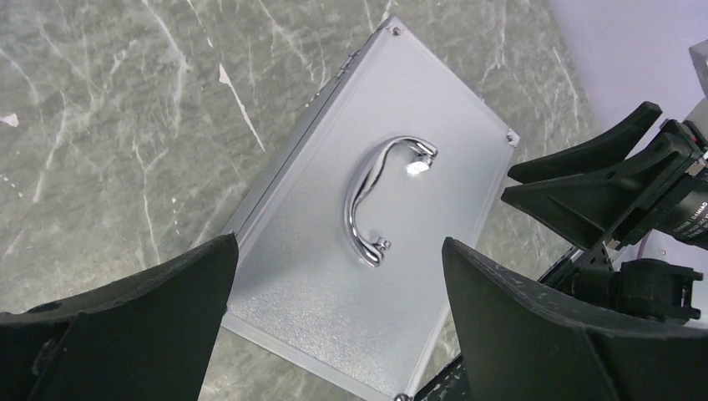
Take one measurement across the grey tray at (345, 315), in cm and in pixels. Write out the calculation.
Real span: about 24.4 cm
Opposite edges: (294, 362), (444, 65)
Apparent span = sqrt((444 - 294)^2 + (362 - 65)^2) = 333 px
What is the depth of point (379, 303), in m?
0.24
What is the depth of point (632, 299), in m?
0.46
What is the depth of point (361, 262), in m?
0.24
